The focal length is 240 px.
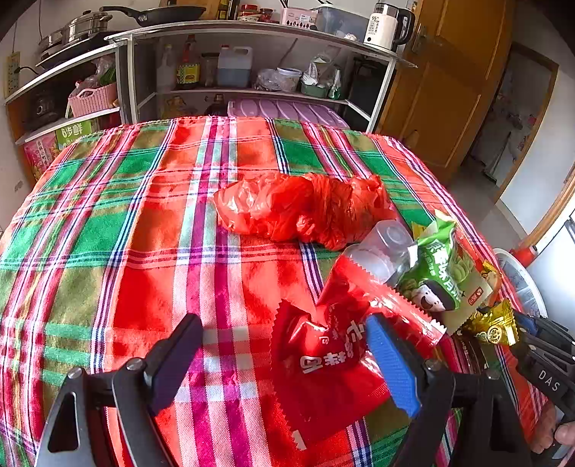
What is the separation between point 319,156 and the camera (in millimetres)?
266

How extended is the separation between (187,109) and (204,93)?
0.392ft

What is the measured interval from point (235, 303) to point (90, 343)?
92 mm

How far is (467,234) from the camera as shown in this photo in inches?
8.83

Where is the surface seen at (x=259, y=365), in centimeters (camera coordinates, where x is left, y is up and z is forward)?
(1.4, -6.5, 10.2)

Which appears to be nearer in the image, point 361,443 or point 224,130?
point 361,443

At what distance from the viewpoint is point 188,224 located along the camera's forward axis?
6.21 inches

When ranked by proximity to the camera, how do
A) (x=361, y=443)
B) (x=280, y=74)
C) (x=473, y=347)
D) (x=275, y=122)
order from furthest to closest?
1. (x=280, y=74)
2. (x=275, y=122)
3. (x=473, y=347)
4. (x=361, y=443)

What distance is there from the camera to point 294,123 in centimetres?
31.8

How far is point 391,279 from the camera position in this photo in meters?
0.12

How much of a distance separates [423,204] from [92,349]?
0.33 meters

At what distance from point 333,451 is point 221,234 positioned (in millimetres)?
149

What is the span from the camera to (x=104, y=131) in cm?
24.2

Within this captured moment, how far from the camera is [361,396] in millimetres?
82

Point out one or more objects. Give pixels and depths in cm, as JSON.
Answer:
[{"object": "red wrapper", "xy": [325, 363], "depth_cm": 9.4}]

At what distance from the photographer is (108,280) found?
0.371 feet

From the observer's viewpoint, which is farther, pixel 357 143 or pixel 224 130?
pixel 357 143

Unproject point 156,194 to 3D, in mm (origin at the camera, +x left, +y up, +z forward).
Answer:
(110, 35, 175)
